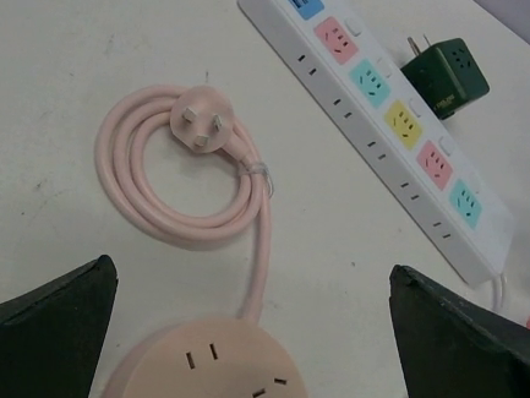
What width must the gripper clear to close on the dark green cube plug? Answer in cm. 5.7 cm.
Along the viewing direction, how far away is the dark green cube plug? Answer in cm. 40.0 cm.
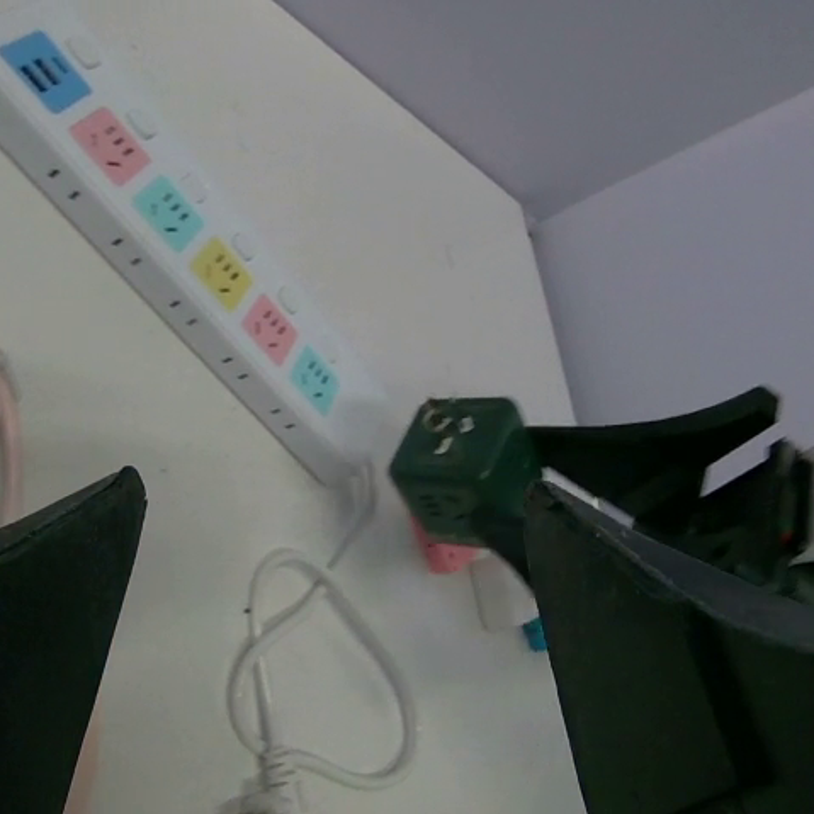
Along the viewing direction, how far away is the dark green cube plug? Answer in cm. 30.9 cm.
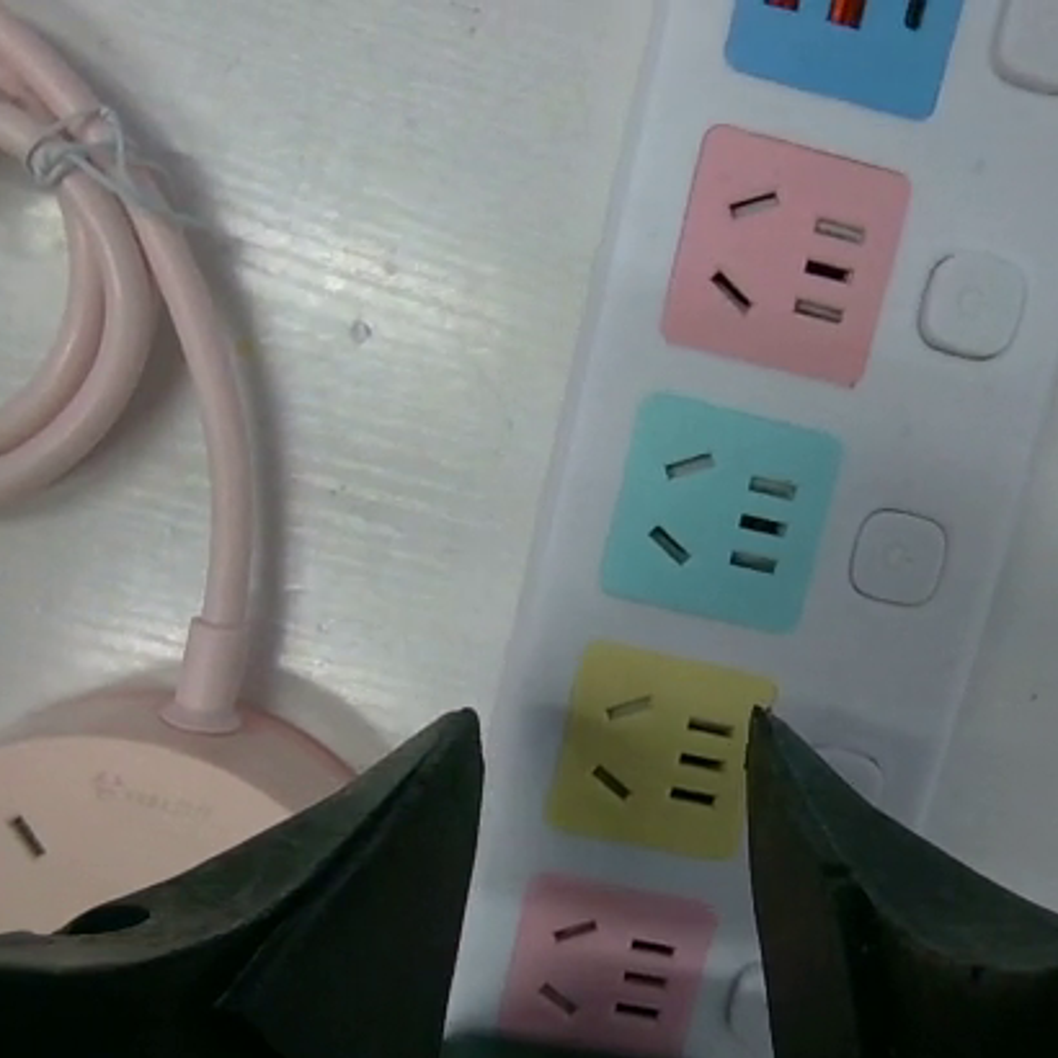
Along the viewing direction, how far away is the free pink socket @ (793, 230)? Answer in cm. 15.8 cm.
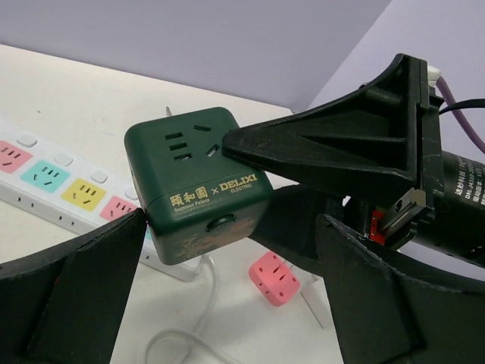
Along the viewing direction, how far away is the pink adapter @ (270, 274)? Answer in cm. 39.3 cm.
